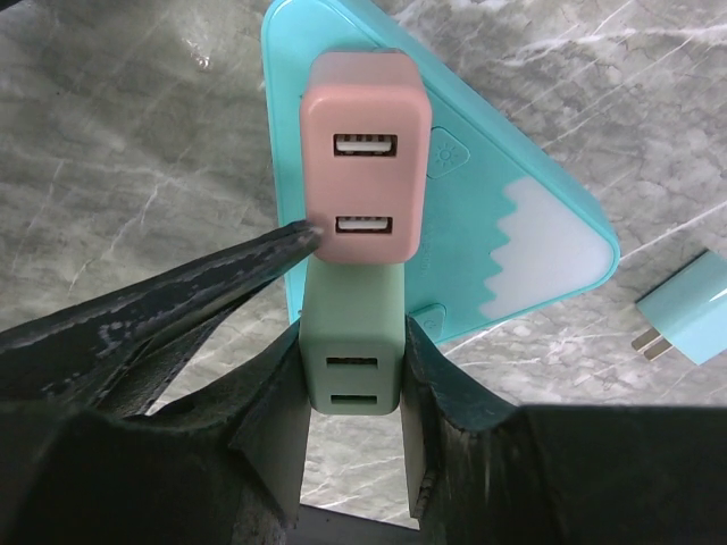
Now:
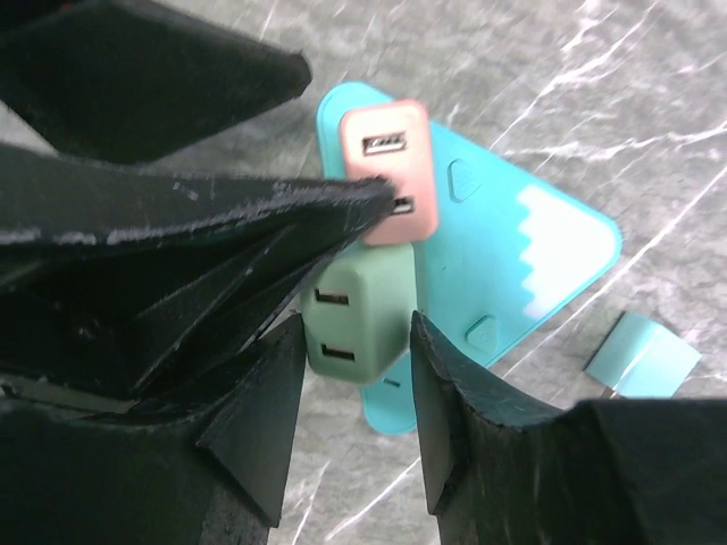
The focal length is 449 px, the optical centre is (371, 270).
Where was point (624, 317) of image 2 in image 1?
[704, 255]
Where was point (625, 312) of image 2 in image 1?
[707, 250]
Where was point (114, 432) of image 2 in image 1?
on the gripper
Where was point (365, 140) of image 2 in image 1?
moved
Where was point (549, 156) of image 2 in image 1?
[685, 41]
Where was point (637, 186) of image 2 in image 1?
out of view
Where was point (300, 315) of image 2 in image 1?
moved
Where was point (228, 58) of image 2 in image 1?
out of view
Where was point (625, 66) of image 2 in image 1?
out of view
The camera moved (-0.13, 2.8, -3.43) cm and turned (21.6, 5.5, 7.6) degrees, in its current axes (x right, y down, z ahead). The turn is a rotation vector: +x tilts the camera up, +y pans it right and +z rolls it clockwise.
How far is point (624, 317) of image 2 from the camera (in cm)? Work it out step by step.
In image 1: (704, 255)
Lens distortion: small
Corrected for the turn = (704, 255) rotated by (-21.6, -5.5, -7.6) degrees = (659, 384)
Disparity in y = 384 − 317 = 67 px
Pixels from centre = 384 − 270 = 114 px
Depth = (focal length × move down − pixels from centre × move ahead) ÷ disparity = (449 × 2.8 − 114 × (-3.43)) ÷ 67 = (1257.2 − (-391.02)) ÷ 67 = 1648.22 ÷ 67 = 24.6 cm
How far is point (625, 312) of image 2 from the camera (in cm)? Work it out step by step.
In image 1: (707, 250)
Lens distortion: small
Corrected for the turn = (707, 250) rotated by (-21.6, -5.5, -7.6) degrees = (660, 378)
Disparity in y = 378 − 312 = 66 px
Pixels from centre = 378 − 270 = 108 px
Depth = (focal length × move down − pixels from centre × move ahead) ÷ disparity = (449 × 2.8 − 108 × (-3.43)) ÷ 66 = (1257.2 − (-370.44)) ÷ 66 = 1627.64 ÷ 66 = 24.7 cm
